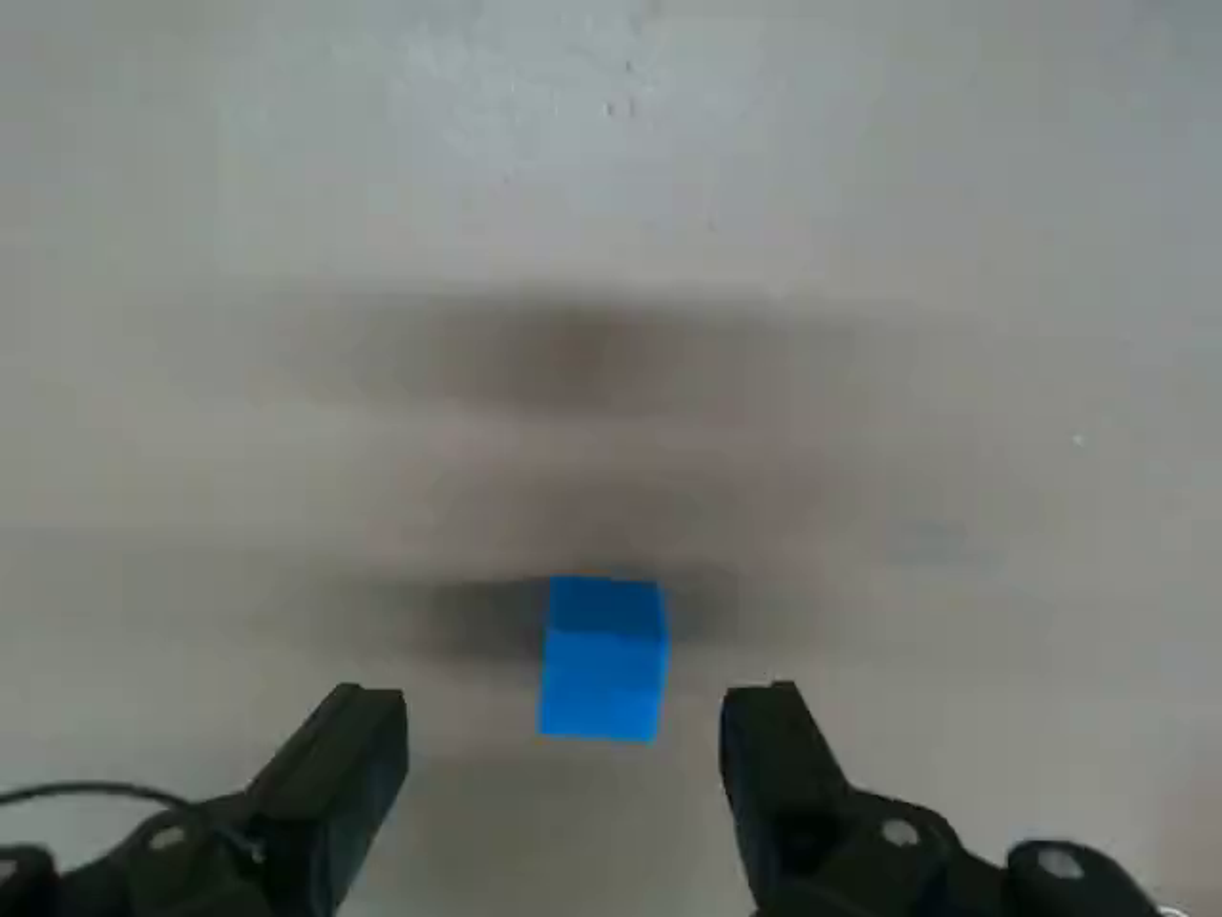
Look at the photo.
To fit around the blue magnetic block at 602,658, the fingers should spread 35 millimetres.
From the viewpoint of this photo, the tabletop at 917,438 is 231 millimetres away.
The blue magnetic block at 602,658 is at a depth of 208 millimetres.
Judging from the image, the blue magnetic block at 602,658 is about 50 millimetres long.
